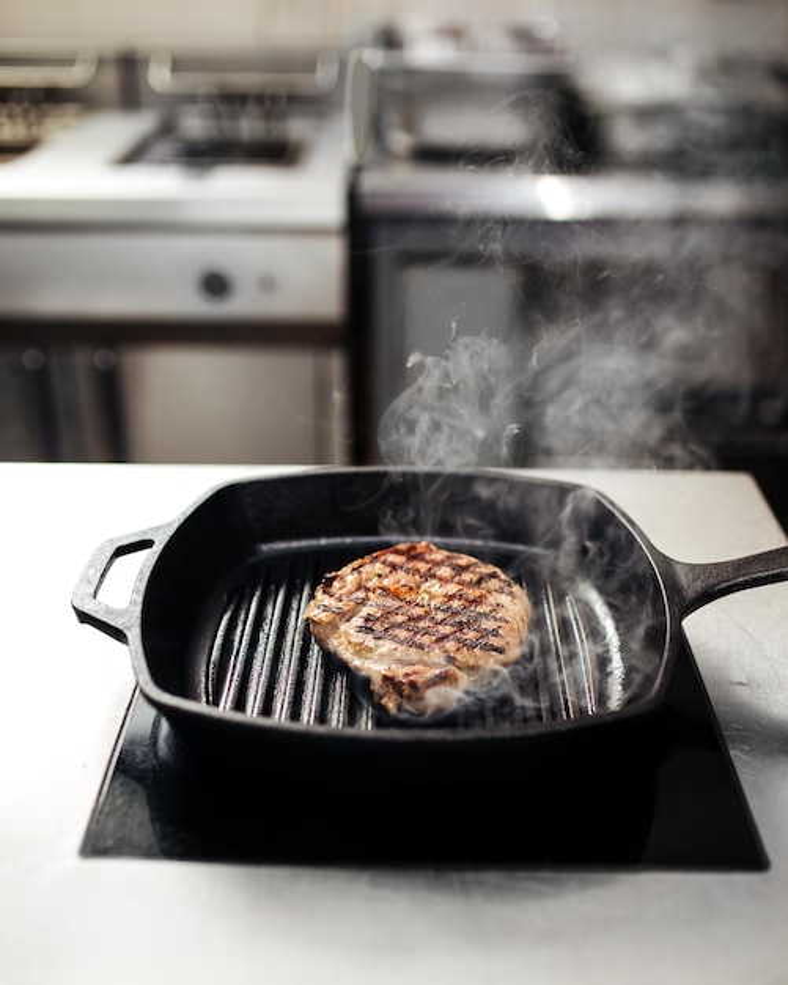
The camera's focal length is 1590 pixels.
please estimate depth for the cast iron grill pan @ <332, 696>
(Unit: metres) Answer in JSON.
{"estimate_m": 0.800}

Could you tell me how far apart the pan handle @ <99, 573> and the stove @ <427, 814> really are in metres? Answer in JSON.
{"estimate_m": 0.201}

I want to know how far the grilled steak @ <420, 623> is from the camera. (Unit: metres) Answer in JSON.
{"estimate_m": 0.830}

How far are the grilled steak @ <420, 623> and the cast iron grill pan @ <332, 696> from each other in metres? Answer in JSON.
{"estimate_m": 0.064}

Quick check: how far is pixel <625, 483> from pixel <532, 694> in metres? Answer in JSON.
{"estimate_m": 0.244}

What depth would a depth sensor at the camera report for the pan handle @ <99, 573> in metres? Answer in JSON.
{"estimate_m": 0.786}

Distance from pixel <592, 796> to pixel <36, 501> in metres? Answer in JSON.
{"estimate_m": 0.410}

